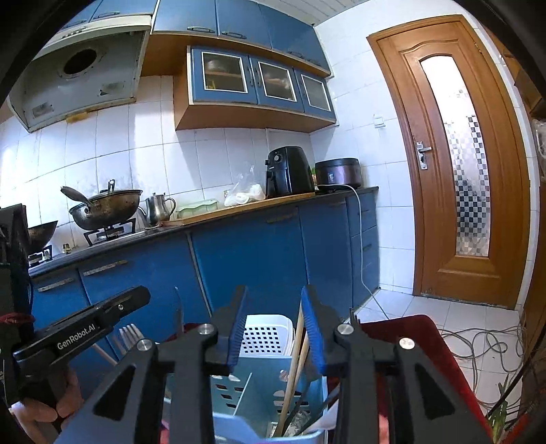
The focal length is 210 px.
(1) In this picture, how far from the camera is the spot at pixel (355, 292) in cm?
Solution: I'd say 122.8 cm.
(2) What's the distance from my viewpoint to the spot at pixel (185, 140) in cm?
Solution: That's 104.0 cm.
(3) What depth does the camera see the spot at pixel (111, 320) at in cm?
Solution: It's about 10.0 cm away.
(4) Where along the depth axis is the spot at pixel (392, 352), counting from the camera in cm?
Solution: The camera is 6.4 cm from the spot at pixel (392, 352).
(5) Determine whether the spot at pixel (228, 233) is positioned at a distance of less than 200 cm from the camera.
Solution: yes
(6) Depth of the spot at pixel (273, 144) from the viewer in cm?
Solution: It's about 140.6 cm away.
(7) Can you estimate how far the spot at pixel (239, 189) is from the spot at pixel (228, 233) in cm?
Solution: My estimate is 41.4 cm.
